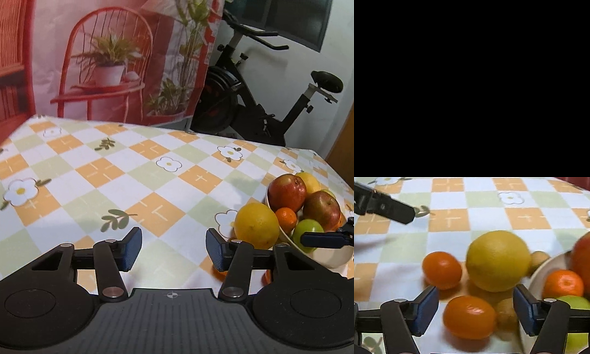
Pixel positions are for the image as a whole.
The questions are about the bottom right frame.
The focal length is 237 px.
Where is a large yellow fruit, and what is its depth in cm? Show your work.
Pixel: (497, 260)
Endpoints: (465, 264), (532, 258)
Size in the image = sqrt((532 - 465)**2 + (264 - 258)**2) = 67 px
Physical size ~ 5.9 cm
Distance from the camera = focal length * physical size / size in the image = 237 * 5.9 / 67 = 20.9 cm
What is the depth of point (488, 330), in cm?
16.6
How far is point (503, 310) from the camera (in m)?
0.178
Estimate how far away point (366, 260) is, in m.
0.252
